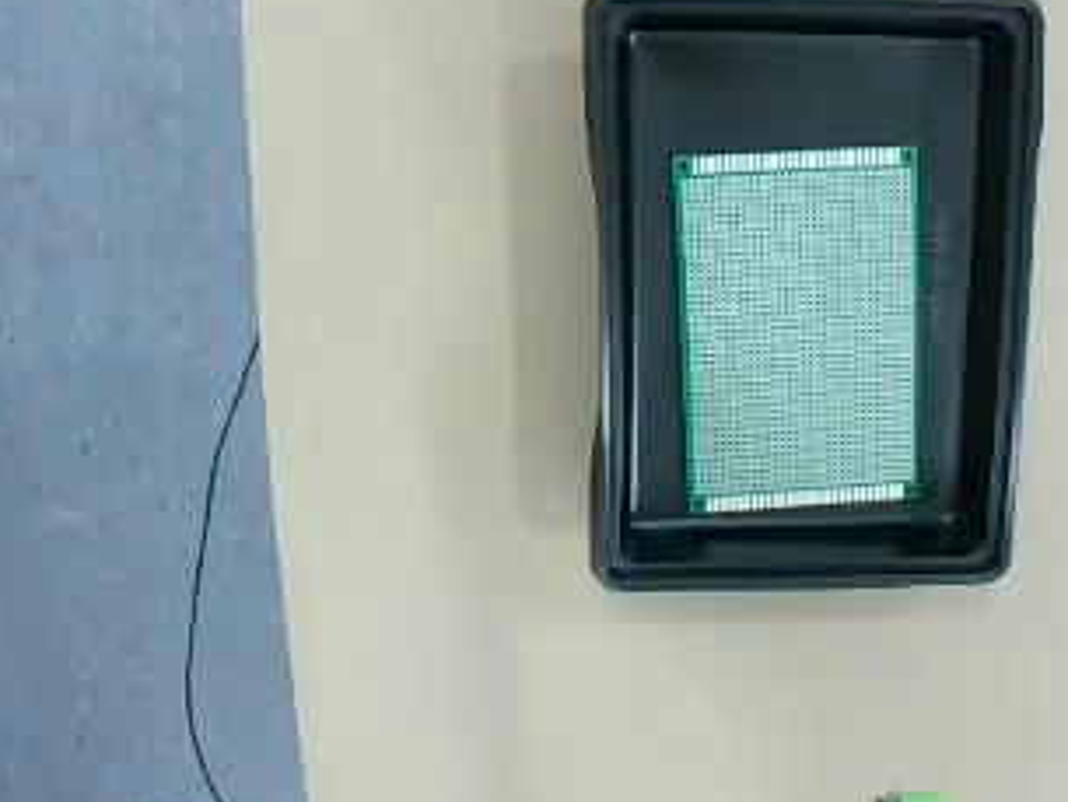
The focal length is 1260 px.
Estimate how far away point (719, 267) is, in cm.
40.0
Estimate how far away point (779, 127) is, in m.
0.387
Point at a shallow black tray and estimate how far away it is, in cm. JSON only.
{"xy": [698, 61], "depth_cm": 38.1}
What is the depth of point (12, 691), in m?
1.411
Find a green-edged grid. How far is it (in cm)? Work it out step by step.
Location: (800, 243)
Edge pixels: (795, 153), (812, 506)
Size in pixels = √((812 − 795)² + (506 − 153)²) = 353 px
True size ≈ 11.9 cm
Distance from the camera = focal length × true size / size in pixels = 1260 × 11.9 / 353 = 42.5 cm
